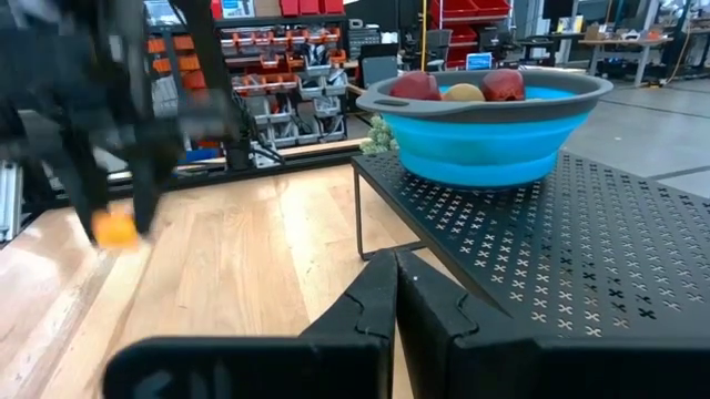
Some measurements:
Guess how far the surface at (x=199, y=211) is from the lens. In inches, please.

24.6

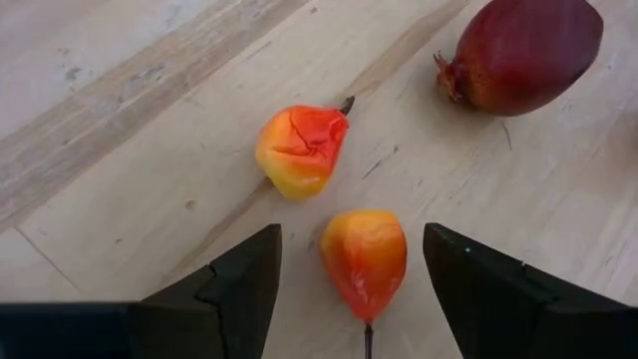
Guess how far the surface at (x=231, y=237) is from the lens. In inches, please.

4.4

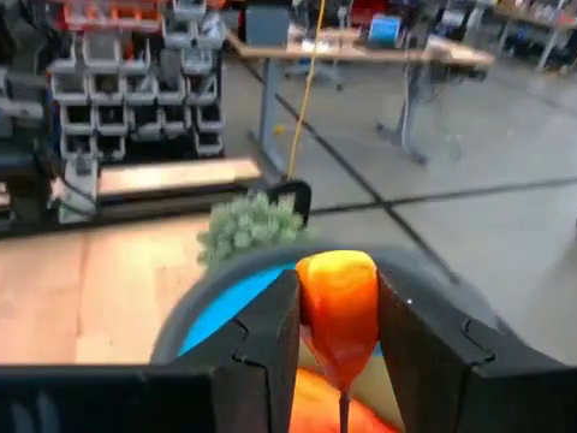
Guess how far the surface at (x=337, y=350) is from the lens. In inches, please.

4.0

